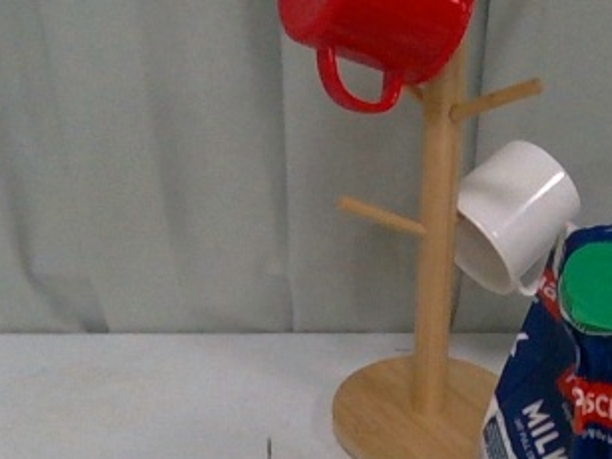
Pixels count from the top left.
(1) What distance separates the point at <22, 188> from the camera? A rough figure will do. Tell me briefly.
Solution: Along the camera's viewing axis, the point at <22, 188> is 57 centimetres out.
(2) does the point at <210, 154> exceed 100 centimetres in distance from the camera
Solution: No
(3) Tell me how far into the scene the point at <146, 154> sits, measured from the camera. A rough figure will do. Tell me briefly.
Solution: From the viewpoint of this photo, the point at <146, 154> is 54 centimetres away.
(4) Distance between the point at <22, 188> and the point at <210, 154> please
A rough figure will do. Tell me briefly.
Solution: distance from the point at <22, 188> to the point at <210, 154> is roughly 14 centimetres
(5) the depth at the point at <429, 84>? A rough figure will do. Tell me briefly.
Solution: From where the picture was taken, the point at <429, 84> is about 41 centimetres away.
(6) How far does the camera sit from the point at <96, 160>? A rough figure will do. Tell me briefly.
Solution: Relative to the camera, the point at <96, 160> sits at a depth of 54 centimetres.
